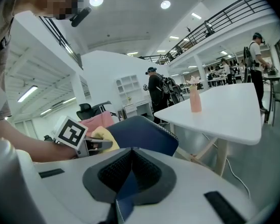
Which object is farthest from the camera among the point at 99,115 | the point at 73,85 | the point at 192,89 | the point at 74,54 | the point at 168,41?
the point at 168,41

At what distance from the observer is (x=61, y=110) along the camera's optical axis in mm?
3470

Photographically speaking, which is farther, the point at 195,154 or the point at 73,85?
the point at 73,85

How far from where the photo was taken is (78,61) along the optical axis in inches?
96.42

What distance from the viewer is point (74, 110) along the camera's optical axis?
3.755 meters

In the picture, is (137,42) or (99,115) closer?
(99,115)

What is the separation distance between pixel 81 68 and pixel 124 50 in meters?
5.022

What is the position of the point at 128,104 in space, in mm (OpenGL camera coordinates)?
(-416, 268, -2757)

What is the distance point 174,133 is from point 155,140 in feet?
0.796

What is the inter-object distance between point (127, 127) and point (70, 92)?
498.7cm

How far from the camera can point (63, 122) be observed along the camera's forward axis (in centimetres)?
13.2

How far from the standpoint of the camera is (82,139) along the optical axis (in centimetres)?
16.3

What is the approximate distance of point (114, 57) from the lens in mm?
2774

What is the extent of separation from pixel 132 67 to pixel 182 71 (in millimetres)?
5263

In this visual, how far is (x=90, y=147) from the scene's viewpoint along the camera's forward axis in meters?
0.191

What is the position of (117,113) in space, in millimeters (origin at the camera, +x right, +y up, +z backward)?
(-809, -49, -2668)

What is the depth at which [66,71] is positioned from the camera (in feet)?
4.862
